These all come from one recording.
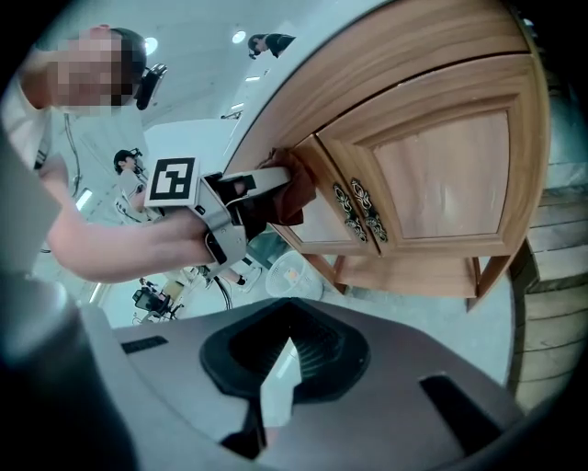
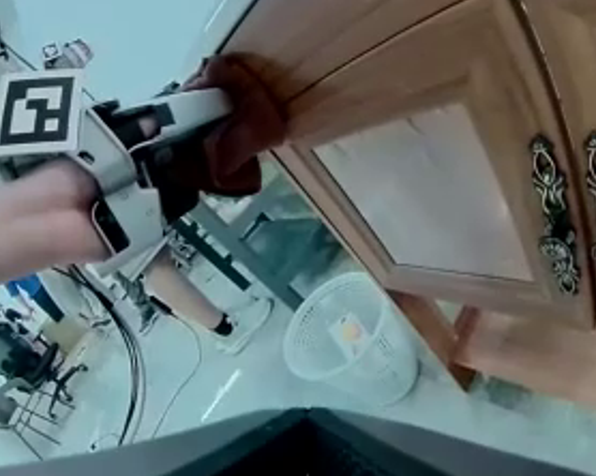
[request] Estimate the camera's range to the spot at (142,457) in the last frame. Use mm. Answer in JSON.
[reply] {"estimate_mm": 67}
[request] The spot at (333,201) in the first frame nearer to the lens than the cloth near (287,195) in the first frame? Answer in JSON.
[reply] {"estimate": false}
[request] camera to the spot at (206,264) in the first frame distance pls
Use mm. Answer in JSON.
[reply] {"estimate_mm": 165}
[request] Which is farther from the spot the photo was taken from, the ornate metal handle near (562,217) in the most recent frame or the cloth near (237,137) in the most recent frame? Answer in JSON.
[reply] {"estimate": "cloth"}
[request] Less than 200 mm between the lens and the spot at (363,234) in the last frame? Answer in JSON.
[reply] {"estimate": false}
